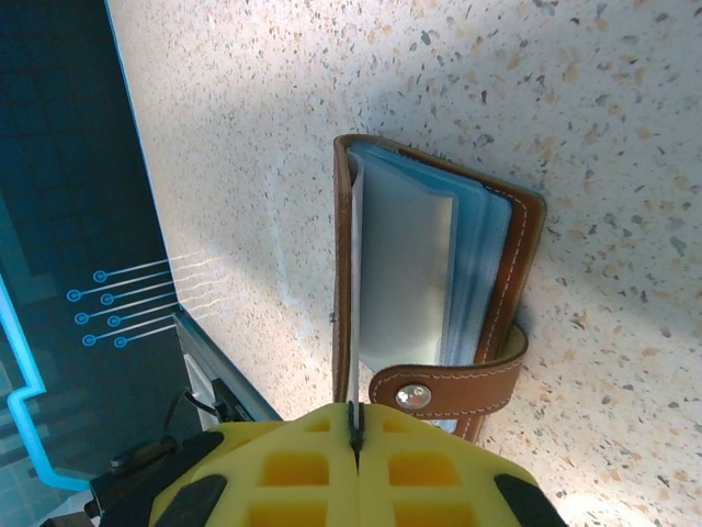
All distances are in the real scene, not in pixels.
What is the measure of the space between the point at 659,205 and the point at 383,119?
0.317ft

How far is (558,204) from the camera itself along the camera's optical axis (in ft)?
0.369

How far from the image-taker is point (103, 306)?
2.125ft

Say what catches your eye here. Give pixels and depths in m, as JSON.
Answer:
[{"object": "card holder", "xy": [516, 264], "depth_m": 0.118}]

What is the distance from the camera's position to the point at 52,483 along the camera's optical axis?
66.5cm

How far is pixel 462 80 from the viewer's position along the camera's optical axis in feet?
0.417

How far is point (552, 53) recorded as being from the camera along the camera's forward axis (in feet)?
0.340

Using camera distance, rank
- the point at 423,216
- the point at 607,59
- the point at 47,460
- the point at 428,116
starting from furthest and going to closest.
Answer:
the point at 47,460 → the point at 428,116 → the point at 423,216 → the point at 607,59

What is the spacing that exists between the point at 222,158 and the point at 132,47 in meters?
0.261

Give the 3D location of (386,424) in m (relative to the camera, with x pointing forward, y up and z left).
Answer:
(0.080, -0.029, -0.006)

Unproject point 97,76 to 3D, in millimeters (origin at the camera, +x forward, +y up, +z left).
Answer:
(579, 261, 348)

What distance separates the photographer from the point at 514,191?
0.378 feet

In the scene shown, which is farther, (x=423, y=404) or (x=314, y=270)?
(x=314, y=270)

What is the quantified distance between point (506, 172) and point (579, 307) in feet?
0.139

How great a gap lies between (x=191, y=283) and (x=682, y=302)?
50.5cm

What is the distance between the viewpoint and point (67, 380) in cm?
64.3

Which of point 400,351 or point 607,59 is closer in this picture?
point 607,59

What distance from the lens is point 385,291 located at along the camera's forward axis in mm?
125
